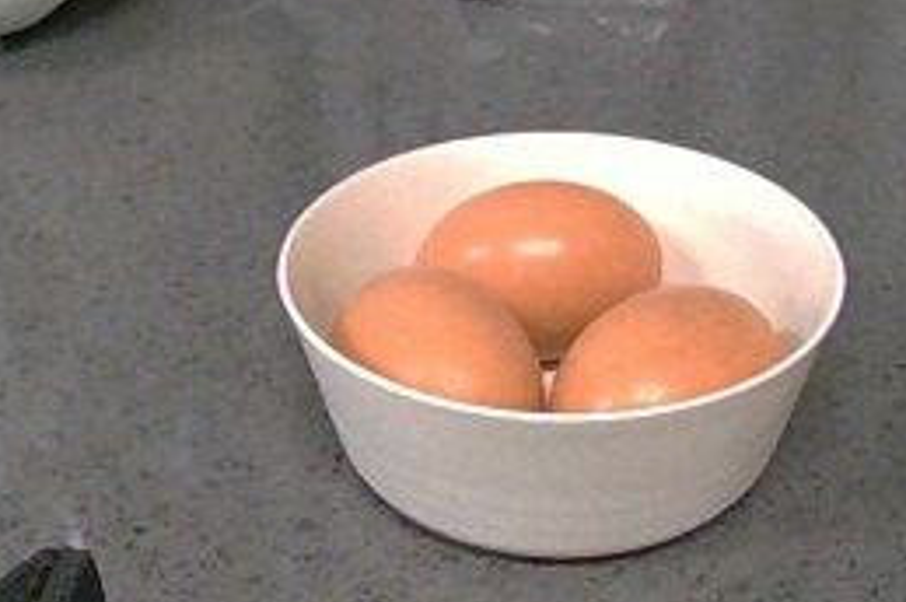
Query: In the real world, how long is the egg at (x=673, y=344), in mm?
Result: Estimated 44 millimetres.
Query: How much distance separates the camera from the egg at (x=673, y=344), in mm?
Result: It's 270 millimetres away.
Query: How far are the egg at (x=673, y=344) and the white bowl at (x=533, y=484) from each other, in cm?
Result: 3.9 centimetres
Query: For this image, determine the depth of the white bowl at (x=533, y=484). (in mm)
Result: That's 261 millimetres.
